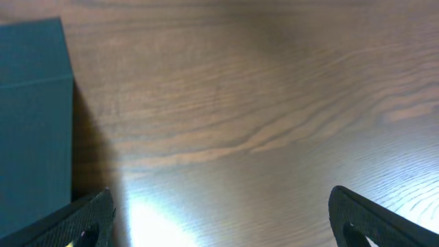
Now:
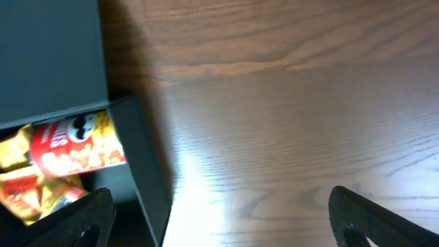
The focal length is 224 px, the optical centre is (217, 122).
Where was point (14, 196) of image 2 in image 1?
out of view
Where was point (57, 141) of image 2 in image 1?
out of view
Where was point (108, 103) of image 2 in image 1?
hidden
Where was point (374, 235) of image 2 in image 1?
on the gripper
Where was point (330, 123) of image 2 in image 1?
[296, 195]
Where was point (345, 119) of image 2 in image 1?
[308, 190]
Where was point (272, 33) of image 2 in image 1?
[233, 122]
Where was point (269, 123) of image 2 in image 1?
[240, 202]
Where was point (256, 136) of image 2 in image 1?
[230, 216]
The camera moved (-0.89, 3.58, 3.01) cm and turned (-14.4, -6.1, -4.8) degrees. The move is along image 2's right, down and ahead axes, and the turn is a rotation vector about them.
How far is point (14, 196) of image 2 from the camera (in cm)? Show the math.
In image 1: out of view, so can't triangulate
Depth ≈ 27.2 cm
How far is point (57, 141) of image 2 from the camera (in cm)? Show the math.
In image 1: out of view, so can't triangulate
Depth ≈ 23.7 cm
